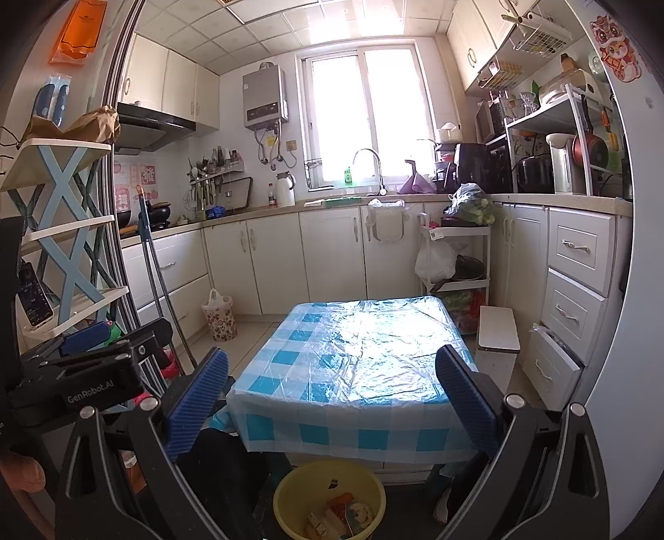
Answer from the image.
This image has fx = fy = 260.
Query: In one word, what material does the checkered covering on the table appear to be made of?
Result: Plastic.
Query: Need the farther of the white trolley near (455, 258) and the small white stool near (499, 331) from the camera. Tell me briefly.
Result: Farther: the white trolley
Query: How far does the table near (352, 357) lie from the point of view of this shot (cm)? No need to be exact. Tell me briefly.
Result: It's about 56 cm away.
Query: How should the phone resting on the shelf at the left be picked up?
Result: It should be gripped gently by its side edges, without pressing on the screen.
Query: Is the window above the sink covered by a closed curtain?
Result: No, it is uncovered.
